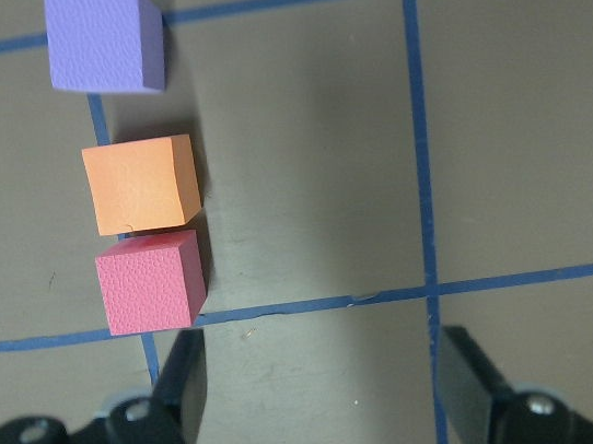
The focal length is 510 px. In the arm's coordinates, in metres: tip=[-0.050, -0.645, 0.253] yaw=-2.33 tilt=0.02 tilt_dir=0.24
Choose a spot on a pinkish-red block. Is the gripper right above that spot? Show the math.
Pinkish-red block: at (151, 279)
Spot straight below the gripper: (313, 211)
Gap right in the picture ≈ -0.116 m
Gap up in the picture ≈ -0.038 m
Picture right, in the arm's axes = (cos(yaw), sin(yaw)) = (cos(-2.33), sin(-2.33)) = (-0.688, -0.725)
Picture up, in the arm's axes = (-sin(yaw), cos(yaw)) = (0.725, -0.688)
Move = gap right × picture right + gap up × picture up = -0.116 × (-0.688, -0.725) + (-0.038) × (0.725, -0.688) = (0.052, 0.110) m
New position = tip + move = (-0.050, -0.645) + (0.052, 0.110) = (0.002, -0.535) m
Length of the move = √(0.052² + 0.110²) = 0.122 m
Lined up (within 0.02 m)? 0.122 ≥ 0.02, so no
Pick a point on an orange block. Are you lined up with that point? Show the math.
Orange block: at (143, 187)
Spot straight below the gripper: (313, 211)
Gap right in the picture ≈ -0.115 m
Gap up in the picture ≈ 0.027 m
Picture right, in the arm's axes = (cos(yaw), sin(yaw)) = (cos(-2.33), sin(-2.33)) = (-0.688, -0.725)
Picture up, in the arm's axes = (-sin(yaw), cos(yaw)) = (0.725, -0.688)
Move = gap right × picture right + gap up × picture up = -0.115 × (-0.688, -0.725) + 0.027 × (0.725, -0.688) = (0.099, 0.065) m
New position = tip + move = (-0.050, -0.645) + (0.099, 0.065) = (0.049, -0.580) m
Length of the move = √(0.099² + 0.065²) = 0.118 m
Lined up (within 0.02 m)? 0.118 ≥ 0.02, so no
